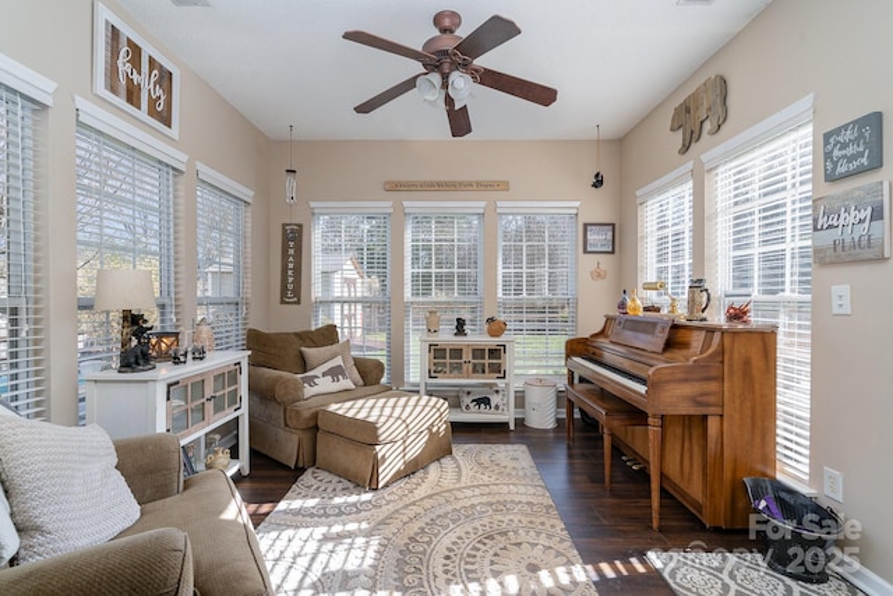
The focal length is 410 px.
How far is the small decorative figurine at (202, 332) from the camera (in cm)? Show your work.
Opposite edges: (202, 317), (207, 352)
Real span ~ 22.8 cm
Span in pixels = sqrt((207 - 202)**2 + (352 - 317)**2) = 35 px
Distance from the camera = focal length * real span / span in pixels = 410 * 22.8 / 35 = 267.1 cm
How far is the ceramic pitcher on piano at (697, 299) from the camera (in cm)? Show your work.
Opposite edges: (699, 278), (698, 320)
Real span ~ 25.9 cm
Span in pixels = sqrt((699 - 698)**2 + (320 - 278)**2) = 42 px
Distance from the camera = focal length * real span / span in pixels = 410 * 25.9 / 42 = 252.8 cm
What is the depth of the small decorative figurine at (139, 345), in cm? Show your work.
Opposite edges: (130, 310), (130, 372)
Real span ~ 31.6 cm
Span in pixels = 372 - 310 = 62 px
Distance from the camera = focal length * real span / span in pixels = 410 * 31.6 / 62 = 209.0 cm
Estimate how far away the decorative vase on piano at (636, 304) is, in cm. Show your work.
Opposite edges: (635, 289), (635, 315)
Real span ~ 20.4 cm
Span in pixels = 315 - 289 = 26 px
Distance from the camera = focal length * real span / span in pixels = 410 * 20.4 / 26 = 321.7 cm
